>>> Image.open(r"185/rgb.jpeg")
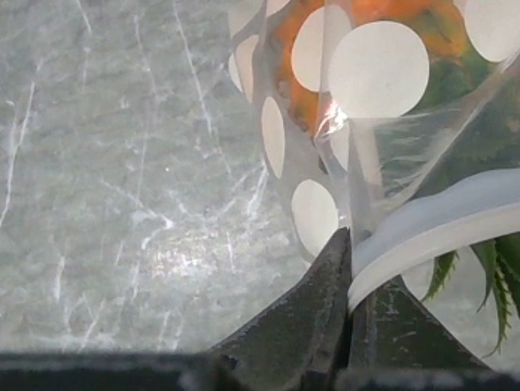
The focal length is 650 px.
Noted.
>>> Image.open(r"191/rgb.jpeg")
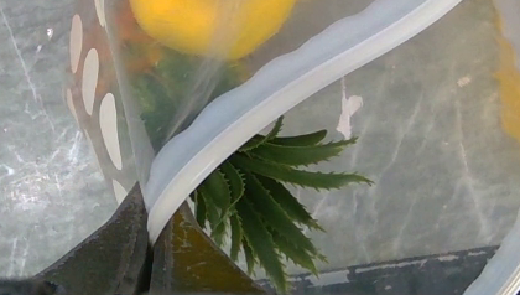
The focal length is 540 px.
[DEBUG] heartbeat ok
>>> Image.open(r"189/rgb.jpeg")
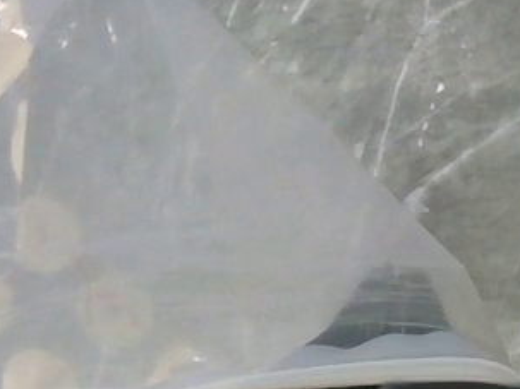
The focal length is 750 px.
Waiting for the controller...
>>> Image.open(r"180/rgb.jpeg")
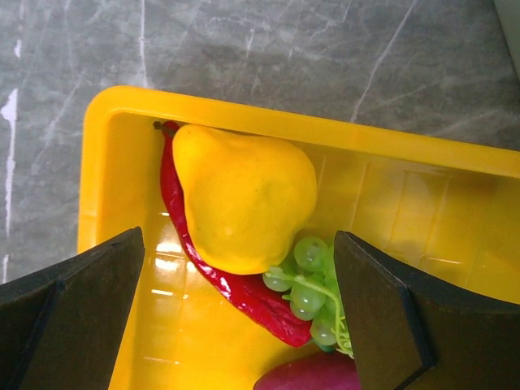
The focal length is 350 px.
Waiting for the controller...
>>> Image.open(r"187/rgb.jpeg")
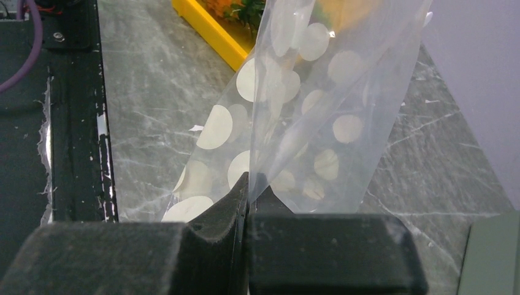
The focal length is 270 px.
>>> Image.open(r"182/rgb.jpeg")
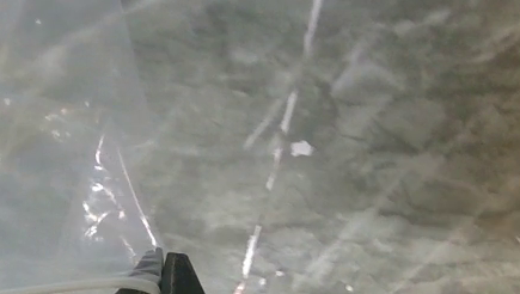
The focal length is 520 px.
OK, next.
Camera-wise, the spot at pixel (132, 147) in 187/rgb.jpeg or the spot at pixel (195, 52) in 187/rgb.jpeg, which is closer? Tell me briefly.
Closer: the spot at pixel (132, 147) in 187/rgb.jpeg

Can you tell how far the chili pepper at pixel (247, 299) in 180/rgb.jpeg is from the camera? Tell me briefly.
212 mm or so.

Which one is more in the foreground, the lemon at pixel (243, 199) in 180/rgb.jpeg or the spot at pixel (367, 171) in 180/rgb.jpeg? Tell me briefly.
the lemon at pixel (243, 199) in 180/rgb.jpeg

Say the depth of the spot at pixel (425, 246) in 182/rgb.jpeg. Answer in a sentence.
It's about 206 mm away.

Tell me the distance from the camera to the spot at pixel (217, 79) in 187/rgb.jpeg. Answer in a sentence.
It's about 434 mm away.

